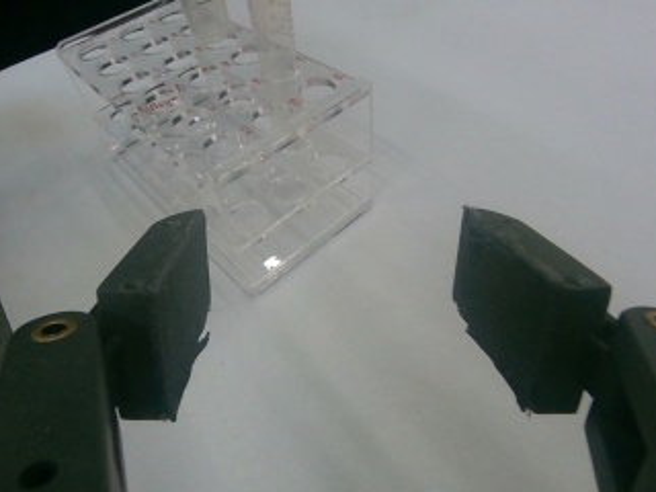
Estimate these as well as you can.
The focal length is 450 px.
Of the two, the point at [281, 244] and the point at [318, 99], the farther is the point at [281, 244].
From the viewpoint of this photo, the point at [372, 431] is 167 mm away.
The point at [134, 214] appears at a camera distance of 247 mm.
